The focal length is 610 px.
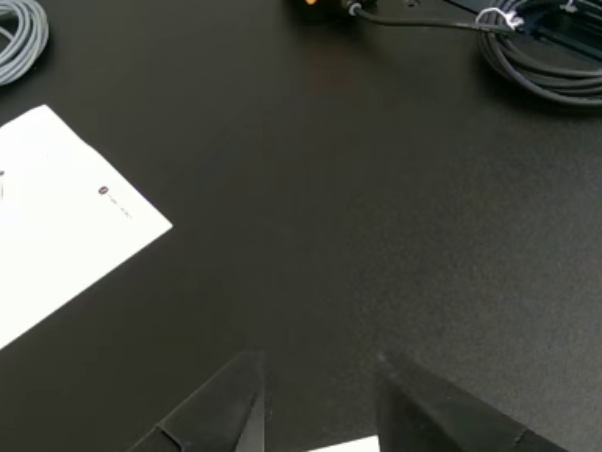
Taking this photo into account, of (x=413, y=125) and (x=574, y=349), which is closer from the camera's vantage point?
(x=574, y=349)

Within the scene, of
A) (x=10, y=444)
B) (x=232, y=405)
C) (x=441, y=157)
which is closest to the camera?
(x=232, y=405)

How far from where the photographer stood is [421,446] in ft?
0.26

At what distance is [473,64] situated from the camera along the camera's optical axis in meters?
0.54

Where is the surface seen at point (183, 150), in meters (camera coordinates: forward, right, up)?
(0.502, -0.097, 0.061)

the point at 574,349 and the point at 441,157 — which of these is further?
the point at 441,157

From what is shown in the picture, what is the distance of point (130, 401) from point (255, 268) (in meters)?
0.12

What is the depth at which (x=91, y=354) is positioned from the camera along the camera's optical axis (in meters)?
0.39

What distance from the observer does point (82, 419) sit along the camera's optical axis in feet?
1.18

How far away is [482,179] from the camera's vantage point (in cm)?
45.8

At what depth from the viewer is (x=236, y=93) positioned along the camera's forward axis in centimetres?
54.2

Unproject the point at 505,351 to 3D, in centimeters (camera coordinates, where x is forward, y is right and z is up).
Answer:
(37.0, 12.3, -7.6)

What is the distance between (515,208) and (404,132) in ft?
0.35

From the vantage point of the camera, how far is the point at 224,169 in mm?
484

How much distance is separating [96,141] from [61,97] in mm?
78

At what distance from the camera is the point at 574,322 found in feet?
1.24

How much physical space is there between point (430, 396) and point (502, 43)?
0.49 meters

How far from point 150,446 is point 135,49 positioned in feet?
1.92

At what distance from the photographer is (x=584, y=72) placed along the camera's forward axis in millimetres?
487

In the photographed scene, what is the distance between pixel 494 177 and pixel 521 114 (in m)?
0.07

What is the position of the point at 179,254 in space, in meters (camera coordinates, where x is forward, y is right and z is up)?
(0.435, -0.088, -0.020)

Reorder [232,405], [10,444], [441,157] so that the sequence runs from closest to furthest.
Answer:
[232,405] → [10,444] → [441,157]
